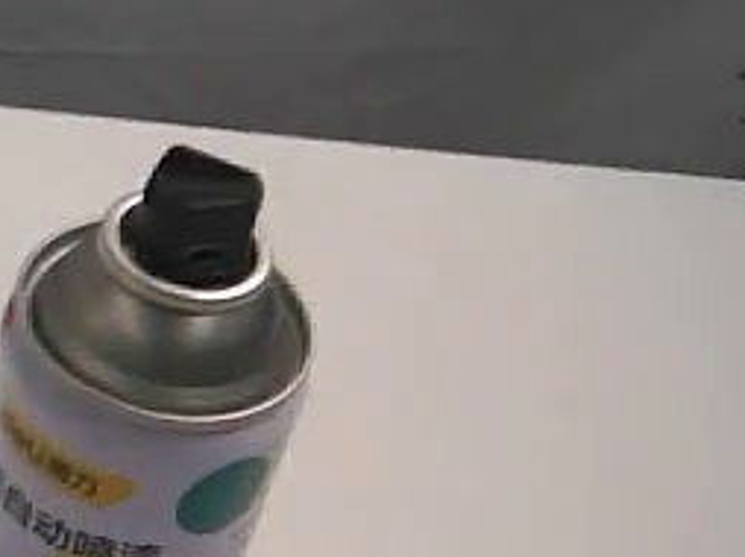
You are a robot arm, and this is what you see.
Give the 3D distance separating the can @ (156,335) and the black nozzle @ (189,227). 2.0 cm
Judging by the image, how wide do you think the black nozzle is? It measures about 2.0 cm.
